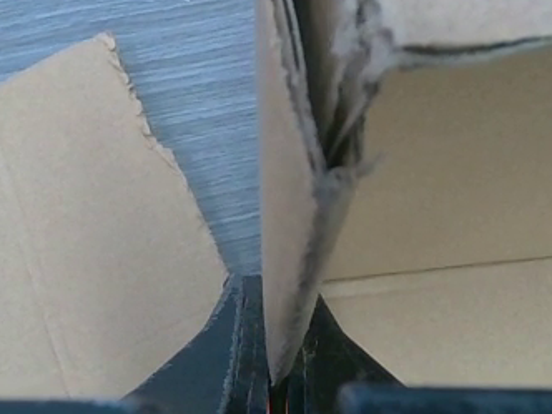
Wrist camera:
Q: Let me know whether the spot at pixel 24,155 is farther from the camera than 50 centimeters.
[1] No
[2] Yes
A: 1
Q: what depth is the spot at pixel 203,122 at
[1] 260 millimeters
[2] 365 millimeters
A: 1
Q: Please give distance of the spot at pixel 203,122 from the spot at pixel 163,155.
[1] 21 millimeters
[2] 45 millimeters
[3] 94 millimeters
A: 1
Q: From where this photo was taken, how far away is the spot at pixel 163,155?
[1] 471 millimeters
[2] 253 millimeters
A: 2
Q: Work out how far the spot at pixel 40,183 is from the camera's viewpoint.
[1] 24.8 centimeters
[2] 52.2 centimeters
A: 1
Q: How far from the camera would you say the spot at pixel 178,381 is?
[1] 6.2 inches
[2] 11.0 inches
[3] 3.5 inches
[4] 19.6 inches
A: 3
